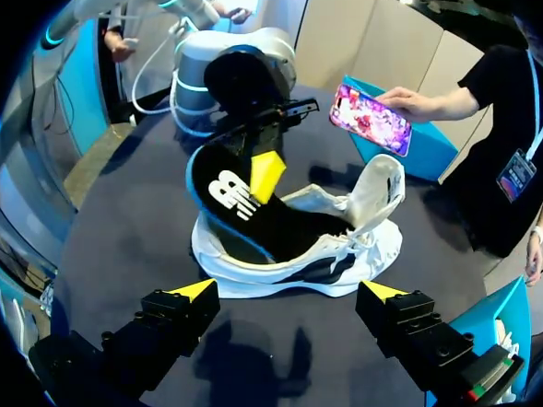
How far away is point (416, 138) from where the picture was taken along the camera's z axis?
13.98 inches

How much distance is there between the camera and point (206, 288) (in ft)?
0.312

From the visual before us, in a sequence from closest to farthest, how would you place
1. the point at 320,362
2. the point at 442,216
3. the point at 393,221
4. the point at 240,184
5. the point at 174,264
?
the point at 240,184, the point at 320,362, the point at 174,264, the point at 393,221, the point at 442,216

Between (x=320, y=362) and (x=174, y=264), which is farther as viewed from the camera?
(x=174, y=264)

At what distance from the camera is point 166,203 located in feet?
0.958

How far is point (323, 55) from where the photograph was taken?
1384 mm

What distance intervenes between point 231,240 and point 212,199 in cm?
5.8

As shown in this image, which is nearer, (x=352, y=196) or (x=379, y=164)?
(x=379, y=164)

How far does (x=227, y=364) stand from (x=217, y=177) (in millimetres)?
206

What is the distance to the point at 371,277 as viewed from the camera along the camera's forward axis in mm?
219

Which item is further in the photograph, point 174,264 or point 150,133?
point 150,133

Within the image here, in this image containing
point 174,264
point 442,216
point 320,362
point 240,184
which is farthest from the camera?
point 442,216

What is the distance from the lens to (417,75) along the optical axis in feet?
4.393

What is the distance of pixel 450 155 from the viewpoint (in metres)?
0.373

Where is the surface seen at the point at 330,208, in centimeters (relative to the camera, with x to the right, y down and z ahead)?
(6.4, 0.5, 20.4)

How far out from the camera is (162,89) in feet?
2.224

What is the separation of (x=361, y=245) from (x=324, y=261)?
50 millimetres

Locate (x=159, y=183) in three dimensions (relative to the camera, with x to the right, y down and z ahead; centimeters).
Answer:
(-20.7, -3.8, 31.6)

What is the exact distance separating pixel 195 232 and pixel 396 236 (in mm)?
262

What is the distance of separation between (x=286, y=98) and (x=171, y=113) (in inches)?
18.13

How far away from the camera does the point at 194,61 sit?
9.23 inches

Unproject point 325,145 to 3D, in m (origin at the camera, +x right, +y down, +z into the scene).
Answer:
(0.134, -0.146, 0.458)

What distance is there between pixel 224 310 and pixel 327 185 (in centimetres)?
28.5
